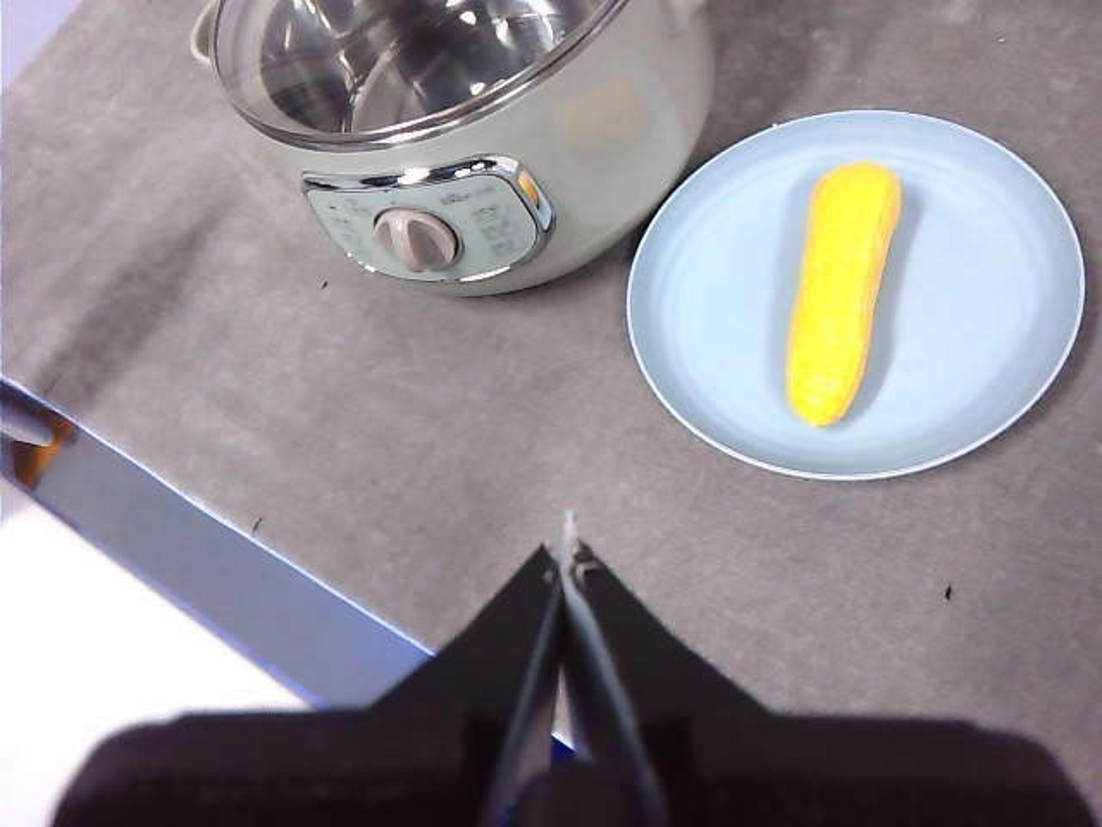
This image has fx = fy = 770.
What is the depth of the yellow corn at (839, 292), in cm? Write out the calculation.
Physical span ≈ 3.3 cm
Edge pixels: (800, 284), (876, 301)
Span in the image = √((876 - 800)² + (301 - 284)²) = 78 px
Depth = focal length · physical span / span in the image = 770 · 3.3 / 78 = 32.6 cm
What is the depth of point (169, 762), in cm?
5.3
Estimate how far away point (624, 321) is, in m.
0.42
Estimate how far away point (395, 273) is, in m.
0.40
